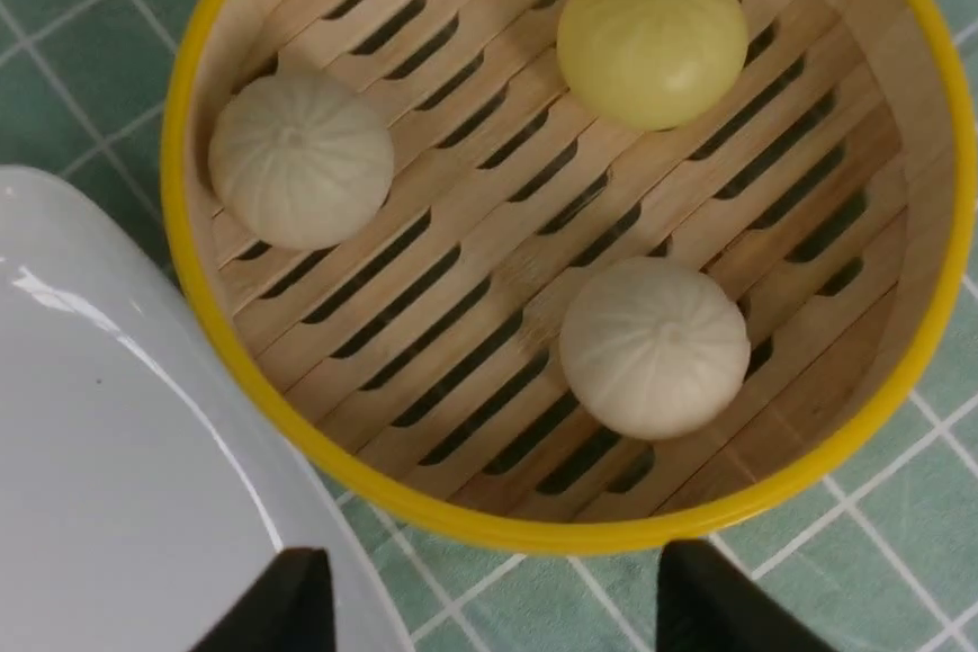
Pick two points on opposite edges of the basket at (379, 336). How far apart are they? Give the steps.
True span ≈ 21.4 cm
Edge pixels: (171, 243), (968, 243)
Span in pixels = 968 - 171 = 797 px
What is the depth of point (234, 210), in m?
0.290
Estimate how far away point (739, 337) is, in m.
0.277
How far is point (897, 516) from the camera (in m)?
0.330
